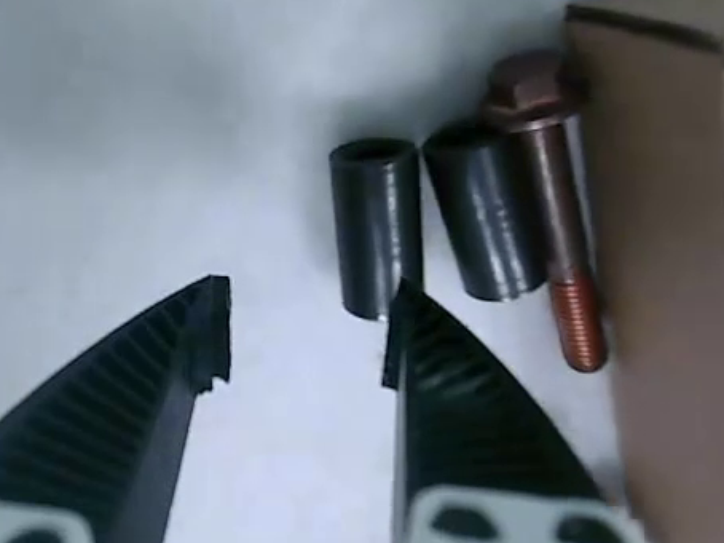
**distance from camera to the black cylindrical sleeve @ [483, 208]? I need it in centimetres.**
About 14.3 centimetres.

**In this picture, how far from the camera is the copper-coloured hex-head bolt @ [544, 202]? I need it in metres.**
About 0.144 metres.

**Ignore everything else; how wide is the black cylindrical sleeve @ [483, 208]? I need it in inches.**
About 0.7 inches.

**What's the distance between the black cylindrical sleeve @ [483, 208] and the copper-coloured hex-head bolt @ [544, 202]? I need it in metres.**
About 0.013 metres.

